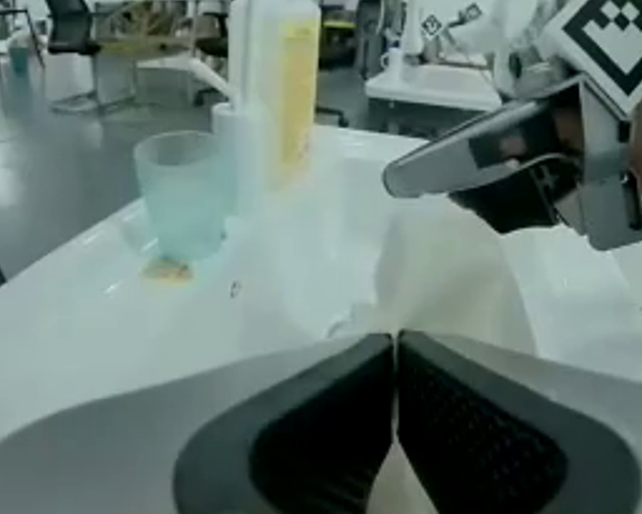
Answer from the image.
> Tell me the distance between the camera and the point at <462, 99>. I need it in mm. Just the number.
958
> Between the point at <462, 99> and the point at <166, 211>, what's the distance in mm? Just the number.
930
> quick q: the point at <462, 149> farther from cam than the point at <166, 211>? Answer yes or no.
No
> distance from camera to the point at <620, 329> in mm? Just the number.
253
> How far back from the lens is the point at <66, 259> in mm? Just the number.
296
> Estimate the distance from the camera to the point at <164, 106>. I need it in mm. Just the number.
2431
